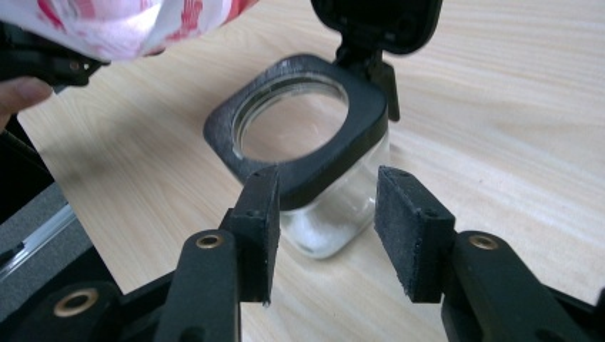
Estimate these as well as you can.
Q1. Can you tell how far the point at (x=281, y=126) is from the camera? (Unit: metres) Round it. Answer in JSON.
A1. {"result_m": 0.26}

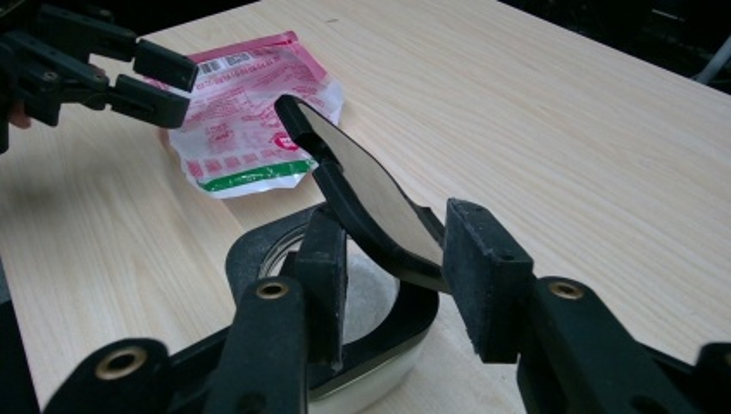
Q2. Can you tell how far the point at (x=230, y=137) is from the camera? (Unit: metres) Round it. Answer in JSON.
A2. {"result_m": 0.29}

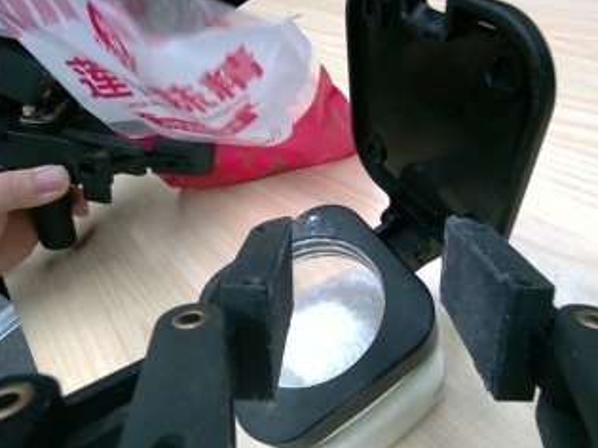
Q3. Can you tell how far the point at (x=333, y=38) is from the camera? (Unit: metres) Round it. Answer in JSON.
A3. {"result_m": 0.41}

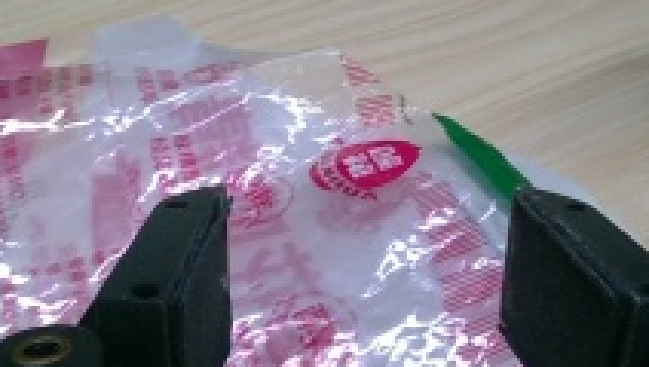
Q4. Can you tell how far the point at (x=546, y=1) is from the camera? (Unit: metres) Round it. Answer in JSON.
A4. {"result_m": 0.28}

